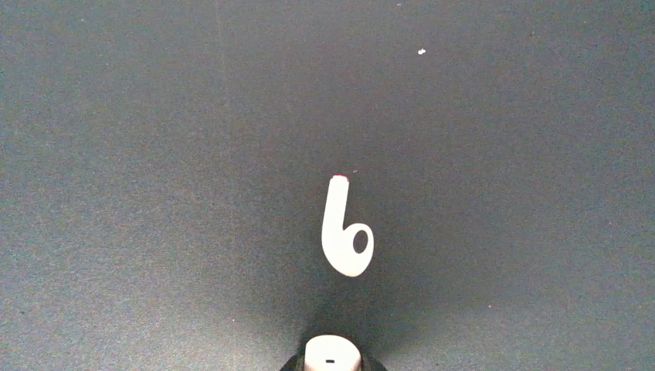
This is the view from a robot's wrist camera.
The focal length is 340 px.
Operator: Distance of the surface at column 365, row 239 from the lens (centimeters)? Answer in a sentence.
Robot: It's about 10.5 cm away.
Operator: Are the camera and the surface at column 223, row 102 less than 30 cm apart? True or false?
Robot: true
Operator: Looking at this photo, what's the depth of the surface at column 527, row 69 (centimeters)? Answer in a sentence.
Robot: I'd say 11.6 cm.
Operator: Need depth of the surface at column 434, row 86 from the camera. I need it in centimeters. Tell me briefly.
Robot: About 11.5 cm from the camera.
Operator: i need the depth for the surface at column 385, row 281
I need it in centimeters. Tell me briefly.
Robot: Roughly 11.1 cm.
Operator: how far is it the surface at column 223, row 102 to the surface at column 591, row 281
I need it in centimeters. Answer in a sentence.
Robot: They're about 13.9 cm apart.
